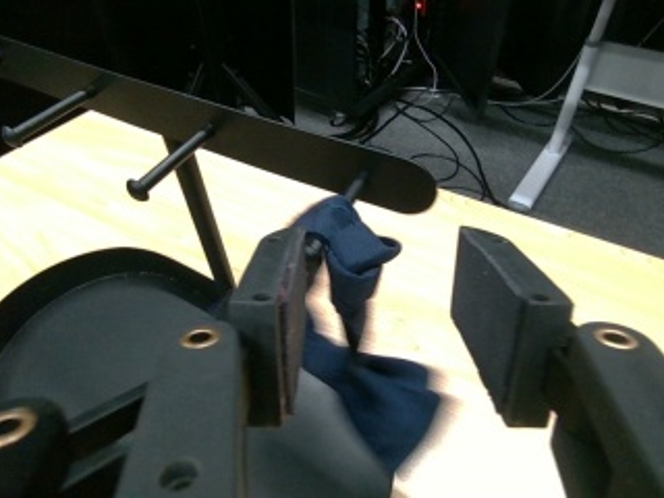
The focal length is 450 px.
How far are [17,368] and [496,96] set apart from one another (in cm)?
189.8

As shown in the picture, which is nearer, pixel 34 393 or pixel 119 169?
pixel 34 393

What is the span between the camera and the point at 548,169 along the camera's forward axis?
4.690ft

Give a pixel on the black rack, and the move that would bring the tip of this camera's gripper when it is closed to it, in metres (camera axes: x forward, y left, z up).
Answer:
(218,125), offset (0.061, 0.055, 0.054)

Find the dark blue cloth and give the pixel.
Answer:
(355,312)

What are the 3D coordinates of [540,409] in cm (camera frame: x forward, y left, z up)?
(7.8, -3.7, -2.8)

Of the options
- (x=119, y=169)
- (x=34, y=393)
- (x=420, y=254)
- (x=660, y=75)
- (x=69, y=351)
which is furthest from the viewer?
(x=660, y=75)

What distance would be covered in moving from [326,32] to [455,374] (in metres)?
1.41

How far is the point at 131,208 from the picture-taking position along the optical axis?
438 mm

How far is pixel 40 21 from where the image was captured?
1.03m

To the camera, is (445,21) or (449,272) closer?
(449,272)

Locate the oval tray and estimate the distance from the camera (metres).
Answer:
(61, 312), 0.348 metres

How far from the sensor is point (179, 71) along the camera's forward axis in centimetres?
140.2

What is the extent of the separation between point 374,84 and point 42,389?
1.64 m

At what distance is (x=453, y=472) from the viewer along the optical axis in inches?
9.97

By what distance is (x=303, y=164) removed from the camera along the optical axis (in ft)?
0.54

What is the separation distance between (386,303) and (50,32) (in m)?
1.13

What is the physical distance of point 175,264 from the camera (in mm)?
341

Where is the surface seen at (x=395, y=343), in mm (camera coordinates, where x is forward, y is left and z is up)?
(314, -44, -66)

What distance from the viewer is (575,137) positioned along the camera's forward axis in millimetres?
1614
